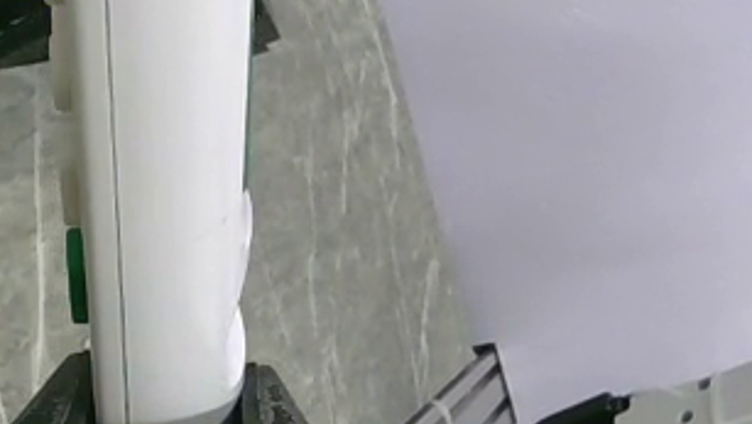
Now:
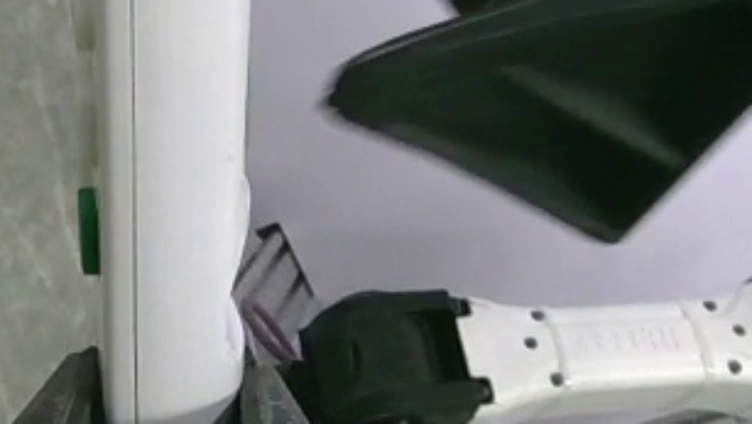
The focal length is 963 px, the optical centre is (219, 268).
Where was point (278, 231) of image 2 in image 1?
[491, 349]
